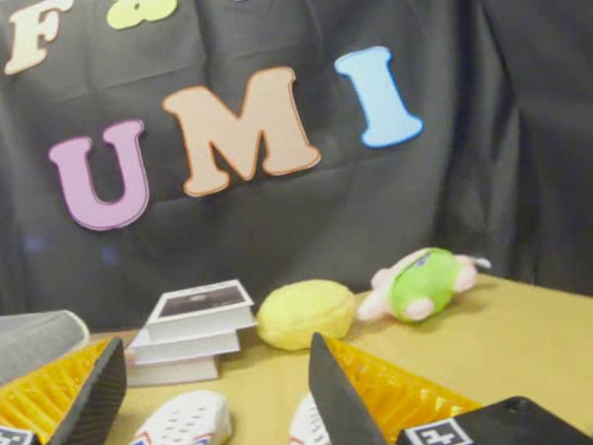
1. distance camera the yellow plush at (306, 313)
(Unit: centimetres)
It's 61.7 cm away.
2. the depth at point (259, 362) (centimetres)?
Estimated at 60.5 cm.
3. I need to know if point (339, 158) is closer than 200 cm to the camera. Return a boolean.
true
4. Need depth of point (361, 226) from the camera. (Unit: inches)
It's 42.0 in away.
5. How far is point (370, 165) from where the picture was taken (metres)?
Maybe 1.075 m.
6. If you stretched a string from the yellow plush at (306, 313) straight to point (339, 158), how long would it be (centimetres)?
60.0 cm or so.
